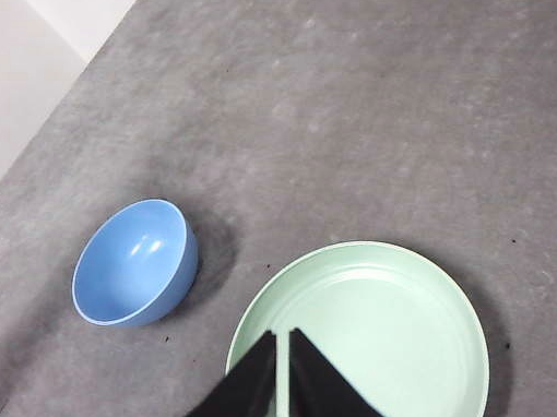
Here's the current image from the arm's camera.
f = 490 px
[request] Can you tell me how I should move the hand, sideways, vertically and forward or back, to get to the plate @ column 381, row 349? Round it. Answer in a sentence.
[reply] From the current fingertip position, the plate is reached by moving 8 cm right, 15 cm down and 21 cm forward.
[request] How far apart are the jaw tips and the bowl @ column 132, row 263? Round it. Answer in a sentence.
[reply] Measured at the fingertips, my distance to the bowl is 44 cm.
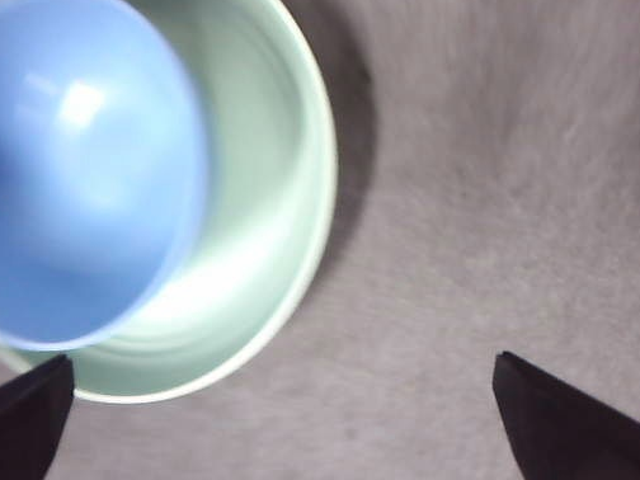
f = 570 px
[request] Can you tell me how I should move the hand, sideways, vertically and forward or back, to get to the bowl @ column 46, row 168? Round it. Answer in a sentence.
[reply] From the current fingertip position, the bowl @ column 46, row 168 is reached by moving 11 cm left, 0 cm up and 16 cm forward.
